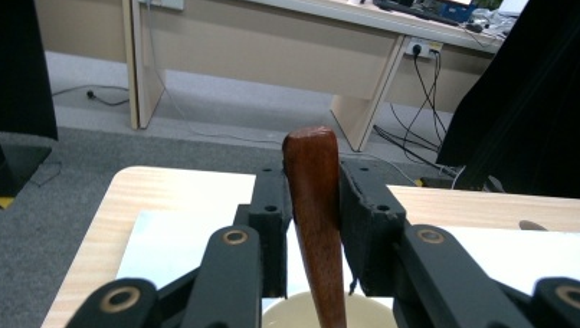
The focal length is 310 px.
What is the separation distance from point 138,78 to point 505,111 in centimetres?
163.7

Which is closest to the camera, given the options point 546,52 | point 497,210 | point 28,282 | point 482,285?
point 482,285

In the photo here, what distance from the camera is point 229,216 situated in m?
0.31

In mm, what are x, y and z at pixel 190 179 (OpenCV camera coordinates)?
(-118, 18, 368)

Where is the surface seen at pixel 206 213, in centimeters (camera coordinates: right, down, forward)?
(-8.8, 5.2, 32.6)

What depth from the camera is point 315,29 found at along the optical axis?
1.40m

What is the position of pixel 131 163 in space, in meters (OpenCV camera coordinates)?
(-0.686, -0.003, 1.340)

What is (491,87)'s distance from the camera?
4.417 ft

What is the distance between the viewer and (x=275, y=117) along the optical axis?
2022mm

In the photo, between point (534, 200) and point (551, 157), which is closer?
point (534, 200)

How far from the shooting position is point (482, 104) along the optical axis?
1.40 metres

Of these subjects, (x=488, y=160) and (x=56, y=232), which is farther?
(x=488, y=160)

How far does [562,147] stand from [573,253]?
1.13 metres

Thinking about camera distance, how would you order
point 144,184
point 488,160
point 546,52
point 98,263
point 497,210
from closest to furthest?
point 98,263, point 144,184, point 497,210, point 546,52, point 488,160

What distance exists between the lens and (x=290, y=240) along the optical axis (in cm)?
29.7

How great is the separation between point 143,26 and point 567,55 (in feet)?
5.42

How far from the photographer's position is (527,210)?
1.537 feet

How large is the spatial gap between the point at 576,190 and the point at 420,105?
0.76 m

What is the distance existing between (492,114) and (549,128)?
0.685ft

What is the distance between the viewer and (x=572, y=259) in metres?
0.36

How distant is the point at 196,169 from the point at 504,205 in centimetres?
120.4

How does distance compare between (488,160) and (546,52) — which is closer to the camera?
(546,52)

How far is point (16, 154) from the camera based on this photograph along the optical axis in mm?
1192
